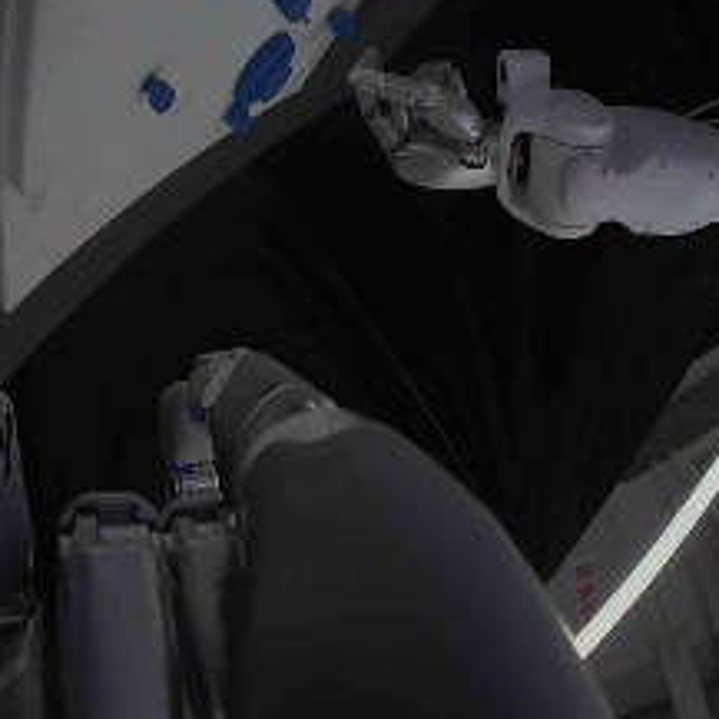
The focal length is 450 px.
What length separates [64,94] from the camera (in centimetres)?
14.8

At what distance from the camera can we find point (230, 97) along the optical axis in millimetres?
342

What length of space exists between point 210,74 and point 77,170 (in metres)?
0.10

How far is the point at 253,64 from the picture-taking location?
0.32 metres

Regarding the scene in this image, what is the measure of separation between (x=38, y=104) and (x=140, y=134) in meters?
0.12

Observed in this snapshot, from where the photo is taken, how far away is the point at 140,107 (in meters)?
0.21

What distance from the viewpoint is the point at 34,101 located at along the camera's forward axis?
0.13 m

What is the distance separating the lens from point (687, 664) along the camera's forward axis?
1.55m

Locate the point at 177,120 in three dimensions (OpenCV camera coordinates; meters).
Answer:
(-0.119, -0.136, 0.284)

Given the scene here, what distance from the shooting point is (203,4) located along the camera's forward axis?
19.1 cm

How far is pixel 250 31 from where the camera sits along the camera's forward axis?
27.2cm

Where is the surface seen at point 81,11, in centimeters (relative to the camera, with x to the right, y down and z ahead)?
(-8.9, -10.2, 12.3)

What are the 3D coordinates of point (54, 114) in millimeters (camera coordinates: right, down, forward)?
(-118, -87, 150)

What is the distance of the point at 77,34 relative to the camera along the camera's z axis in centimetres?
13.1
